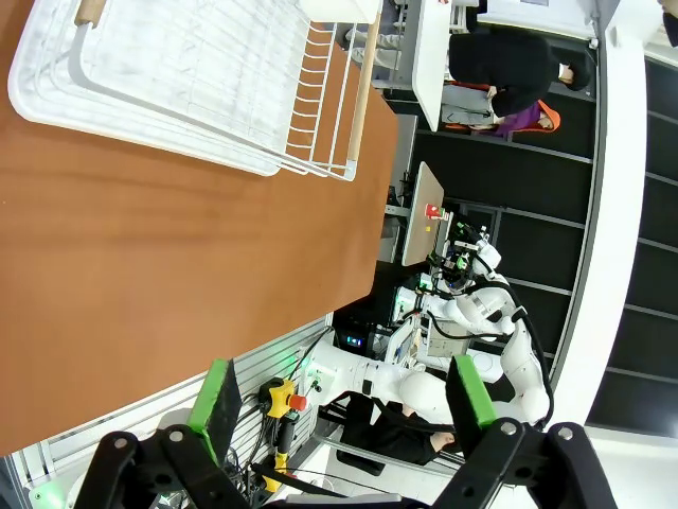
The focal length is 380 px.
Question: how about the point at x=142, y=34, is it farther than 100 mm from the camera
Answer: Yes.

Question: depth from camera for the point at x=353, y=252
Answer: The camera is 1023 mm from the point at x=353, y=252.

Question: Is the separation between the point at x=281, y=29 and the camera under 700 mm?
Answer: Yes.

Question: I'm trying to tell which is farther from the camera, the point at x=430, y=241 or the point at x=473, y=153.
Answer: The point at x=473, y=153 lies farther out.

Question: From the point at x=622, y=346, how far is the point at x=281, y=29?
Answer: My estimate is 4206 mm.

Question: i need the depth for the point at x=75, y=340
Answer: The point at x=75, y=340 sits about 305 mm away.

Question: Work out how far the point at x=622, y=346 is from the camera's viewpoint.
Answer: About 3147 mm.

